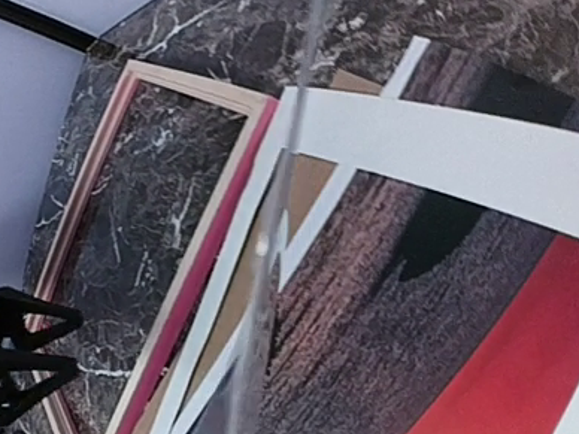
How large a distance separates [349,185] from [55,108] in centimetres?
74.7

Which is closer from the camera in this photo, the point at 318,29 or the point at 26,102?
the point at 318,29

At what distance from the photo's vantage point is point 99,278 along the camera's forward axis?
1.856 feet

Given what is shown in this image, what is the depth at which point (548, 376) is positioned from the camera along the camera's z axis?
0.211 m

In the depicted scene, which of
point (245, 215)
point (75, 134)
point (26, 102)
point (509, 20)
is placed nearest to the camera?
point (509, 20)

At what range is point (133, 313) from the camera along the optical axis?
1.603ft

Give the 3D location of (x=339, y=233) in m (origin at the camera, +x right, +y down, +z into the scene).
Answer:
(0.032, 0.010, 0.325)

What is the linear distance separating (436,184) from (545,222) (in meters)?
0.070

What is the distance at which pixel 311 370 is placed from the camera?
310mm

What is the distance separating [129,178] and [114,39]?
327 mm

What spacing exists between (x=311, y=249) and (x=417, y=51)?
15.0cm

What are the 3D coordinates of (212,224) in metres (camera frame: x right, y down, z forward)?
(-0.062, 0.006, 0.411)

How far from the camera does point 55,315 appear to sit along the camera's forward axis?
15.62 inches

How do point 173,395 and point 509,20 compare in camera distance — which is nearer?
point 509,20

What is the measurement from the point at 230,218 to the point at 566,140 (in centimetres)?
26.3

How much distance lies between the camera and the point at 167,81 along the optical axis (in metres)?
0.555

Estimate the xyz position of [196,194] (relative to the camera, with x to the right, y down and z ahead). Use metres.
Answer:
(-0.085, -0.021, 0.462)

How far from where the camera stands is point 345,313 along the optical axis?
30.4 cm

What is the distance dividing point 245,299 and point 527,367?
21.4cm

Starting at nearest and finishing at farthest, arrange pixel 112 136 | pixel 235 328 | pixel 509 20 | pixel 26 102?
pixel 509 20, pixel 235 328, pixel 112 136, pixel 26 102

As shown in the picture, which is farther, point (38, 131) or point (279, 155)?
point (38, 131)

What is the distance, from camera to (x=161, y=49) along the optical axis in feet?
2.015

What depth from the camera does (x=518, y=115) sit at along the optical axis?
0.854ft
